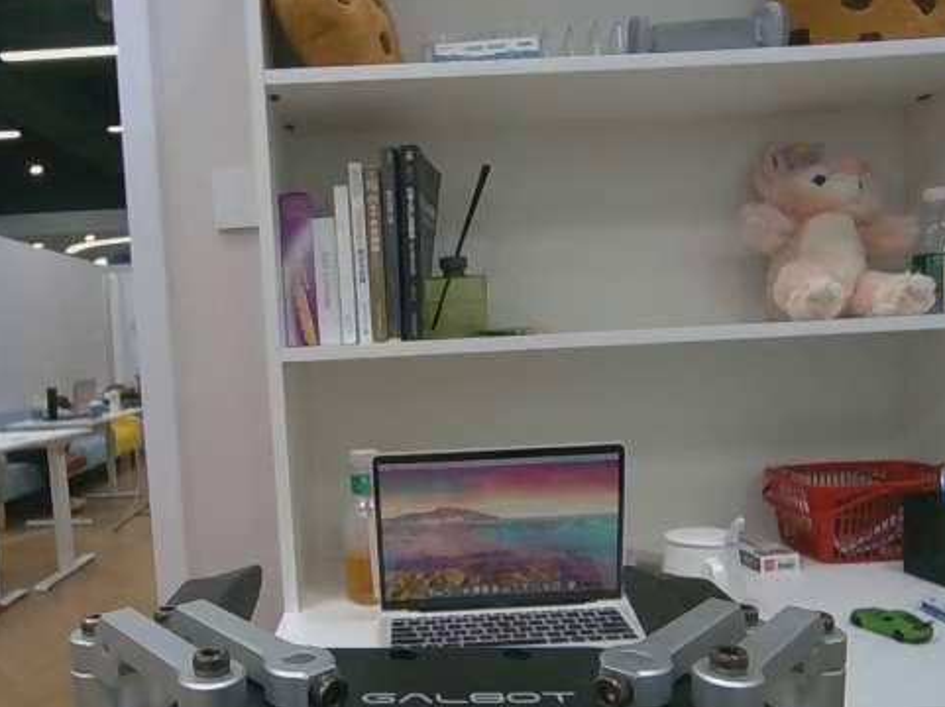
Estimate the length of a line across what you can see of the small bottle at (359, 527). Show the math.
Physical size ≈ 20.5 cm
Edge pixels: (358, 450), (360, 603)
Size in pixels = √((360 - 358)² + (603 - 450)²) = 153 px
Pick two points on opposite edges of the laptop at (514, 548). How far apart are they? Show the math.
Physical size ≈ 29.9 cm
Edge pixels: (375, 555), (621, 544)
Size in pixels = √((621 - 375)² + (555 - 544)²) = 246 px
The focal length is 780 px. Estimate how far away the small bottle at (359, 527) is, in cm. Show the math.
Depth = focal length × physical size / size in pixels = 780 × 20.5 / 153 = 104.5 cm
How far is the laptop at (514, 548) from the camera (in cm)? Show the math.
Depth = focal length × physical size / size in pixels = 780 × 29.9 / 246 = 94.8 cm
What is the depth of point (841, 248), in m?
1.086
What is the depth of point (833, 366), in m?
1.236
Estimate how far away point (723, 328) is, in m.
0.987
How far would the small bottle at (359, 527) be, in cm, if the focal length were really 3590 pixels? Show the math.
Depth = focal length × physical size / size in pixels = 3590 × 20.5 / 153 = 481.0 cm
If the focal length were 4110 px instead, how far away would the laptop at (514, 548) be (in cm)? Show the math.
Depth = focal length × physical size / size in pixels = 4110 × 29.9 / 246 = 499.5 cm
